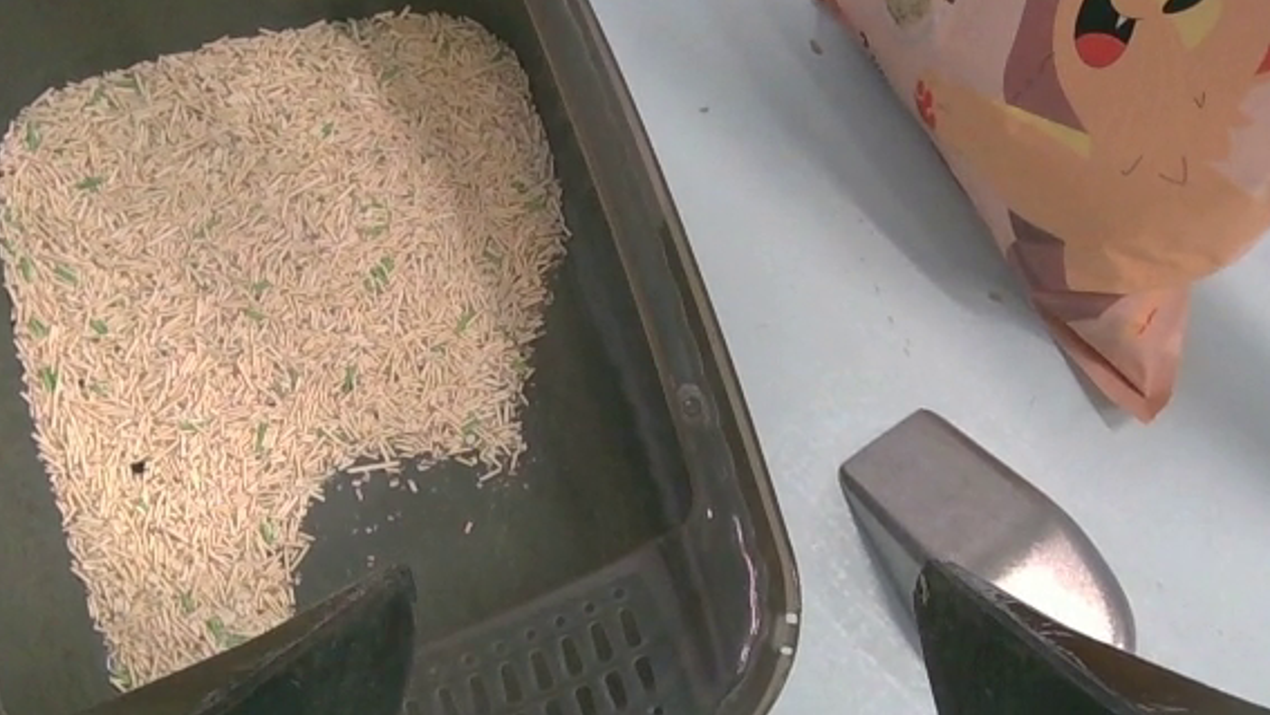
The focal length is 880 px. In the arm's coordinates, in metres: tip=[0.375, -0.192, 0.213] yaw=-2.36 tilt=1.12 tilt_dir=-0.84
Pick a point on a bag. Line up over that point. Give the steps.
Bag: at (1132, 93)
Where the gripper would land: (630, 625)
Error right in the image ≈ 0.175 m
Error up in the image ≈ 0.187 m
Image right, in the arm's axes = (cos(yaw), sin(yaw)) = (cos(-2.36), sin(-2.36)) = (-0.710, -0.704)
Image up, in the arm's axes = (-sin(yaw), cos(yaw)) = (0.704, -0.710)
Move = error right × image right + error up × image up = 0.175 × (-0.710, -0.704) + 0.187 × (0.704, -0.710) = (0.007, -0.256) m
Target = tip + move = (0.375, -0.192) + (0.007, -0.256) = (0.382, -0.448) m
Distance to move = √(0.007² + (-0.256)²) = 0.256 m
Lined up before the move (within 0.02 m)? 0.256 ≥ 0.02, so no
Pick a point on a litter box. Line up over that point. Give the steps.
Litter box: at (610, 599)
Where the gripper would land: (630, 625)
Error right in the image ≈ -0.007 m
Error up in the image ≈ 0.008 m
Image right, in the arm's axes = (cos(yaw), sin(yaw)) = (cos(-2.36), sin(-2.36)) = (-0.710, -0.704)
Image up, in the arm's axes = (-sin(yaw), cos(yaw)) = (0.704, -0.710)
Move = error right × image right + error up × image up = -0.007 × (-0.710, -0.704) + 0.008 × (0.704, -0.710) = (0.011, -0.001) m
Target = tip + move = (0.375, -0.192) + (0.011, -0.001) = (0.386, -0.193) m
Distance to move = √(0.011² + (-0.001)²) = 0.011 m
Lined up before the move (within 0.02 m)? 0.011 < 0.02, so yes
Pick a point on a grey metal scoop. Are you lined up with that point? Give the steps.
Grey metal scoop: at (932, 498)
Where the gripper would land: (630, 625)
Error right in the image ≈ 0.124 m
Error up in the image ≈ 0.056 m
Image right, in the arm's axes = (cos(yaw), sin(yaw)) = (cos(-2.36), sin(-2.36)) = (-0.710, -0.704)
Image up, in the arm's axes = (-sin(yaw), cos(yaw)) = (0.704, -0.710)
Move = error right × image right + error up × image up = 0.124 × (-0.710, -0.704) + 0.056 × (0.704, -0.710) = (-0.049, -0.127) m
Target = tip + move = (0.375, -0.192) + (-0.049, -0.127) = (0.326, -0.319) m
Distance to move = √((-0.049)² + (-0.127)²) = 0.136 m
Lined up (within 0.02 m)? 0.136 ≥ 0.02, so no
